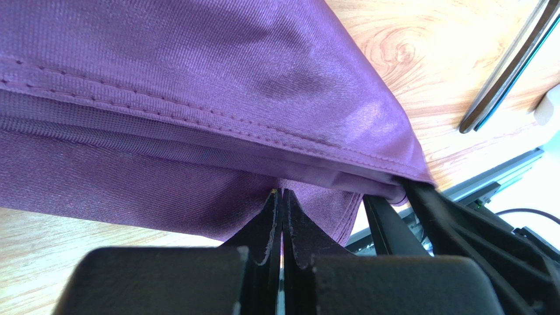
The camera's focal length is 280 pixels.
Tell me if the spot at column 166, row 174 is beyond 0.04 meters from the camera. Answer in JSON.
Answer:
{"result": true}
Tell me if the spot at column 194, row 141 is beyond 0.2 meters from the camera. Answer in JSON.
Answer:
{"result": false}
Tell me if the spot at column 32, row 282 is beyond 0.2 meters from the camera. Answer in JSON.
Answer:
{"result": false}
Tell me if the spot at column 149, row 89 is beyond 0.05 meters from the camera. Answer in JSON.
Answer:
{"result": true}
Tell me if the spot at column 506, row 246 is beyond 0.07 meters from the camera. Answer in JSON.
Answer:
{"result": true}
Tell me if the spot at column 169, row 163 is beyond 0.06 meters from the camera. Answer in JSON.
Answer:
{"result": true}
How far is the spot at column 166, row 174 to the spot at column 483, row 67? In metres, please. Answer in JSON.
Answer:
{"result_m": 0.219}
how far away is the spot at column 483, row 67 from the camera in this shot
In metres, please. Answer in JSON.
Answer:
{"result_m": 0.199}
